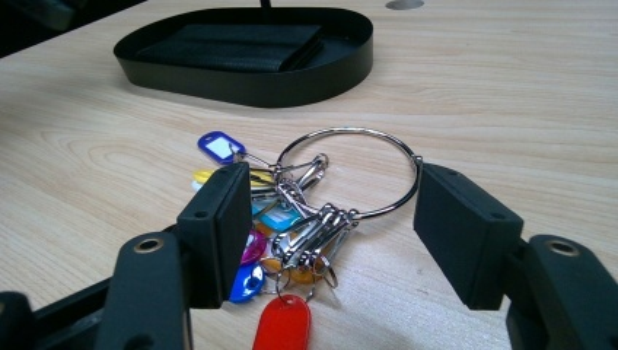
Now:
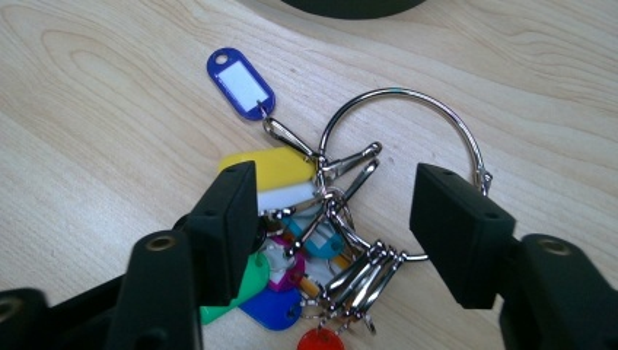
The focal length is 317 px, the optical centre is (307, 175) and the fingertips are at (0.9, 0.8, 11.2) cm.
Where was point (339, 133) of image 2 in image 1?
[294, 159]
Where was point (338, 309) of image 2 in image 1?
[293, 257]
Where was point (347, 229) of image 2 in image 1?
[300, 204]
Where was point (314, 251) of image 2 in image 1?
[271, 225]
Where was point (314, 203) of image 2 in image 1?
[270, 192]
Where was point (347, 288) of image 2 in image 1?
[299, 236]
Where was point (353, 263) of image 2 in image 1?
[303, 220]
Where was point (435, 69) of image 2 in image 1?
[364, 117]
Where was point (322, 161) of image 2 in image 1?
[278, 168]
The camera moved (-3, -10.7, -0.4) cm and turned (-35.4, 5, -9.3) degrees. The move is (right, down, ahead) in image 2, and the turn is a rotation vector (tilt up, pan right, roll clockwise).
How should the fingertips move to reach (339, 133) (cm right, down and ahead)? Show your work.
In image 1: (294, 159)
Lens distortion: small
Without the rotation = (294, 159) rotated by (35.4, -5, 9.3) degrees = (281, -81)
Disparity in y = -81 − 133 = -214 px
Pixels from centre = -81 − 175 = -256 px
Depth = (focal length × move down − pixels from centre × move ahead) / disparity = (317 × (-10.7) − (-256) × (-0.4)) / (-214) = (-3391.9 − 102.4) / (-214) = -3494.3 / (-214) = 16.3 cm
Right of the camera = (x − centre x) × depth / focal length = (339 − 307) × 16.3 / 317 = 1.6 cm
Down from the camera = (y − centre y) × depth / focal length = (133 − 175) × 16.3 / 317 = -2.2 cm
From the fingertips = (right, down, depth) − fingertips = (1.6, -2.2, 16.3) − (0.9, 0.8, 11.2) = (0.7, -3.0, 5.1) cm
Between the fingers? no
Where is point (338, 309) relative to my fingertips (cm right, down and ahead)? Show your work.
In image 1: (293, 257)
Lens distortion: small
Without the rotation = (293, 257) rotated by (35.4, -5, 9.3) degrees = (266, 48)
Disparity in y = 48 − 309 = -261 px
Pixels from centre = 48 − 175 = -127 px
Depth = (focal length × move down − pixels from centre × move ahead) / disparity = (317 × (-10.7) − (-127) × (-0.4)) / (-261) = (-3391.9 − 50.8) / (-261) = -3442.7 / (-261) = 13.2 cm
Right of the camera = (x − centre x) × depth / focal length = (338 − 307) × 13.2 / 317 = 1.3 cm
Down from the camera = (y − centre y) × depth / focal length = (309 − 175) × 13.2 / 317 = 5.6 cm
From the fingertips = (right, down, depth) − fingertips = (1.3, 5.6, 13.2) − (0.9, 0.8, 11.2) = (0.4, 4.8, 2.0) cm
Between the fingers? no
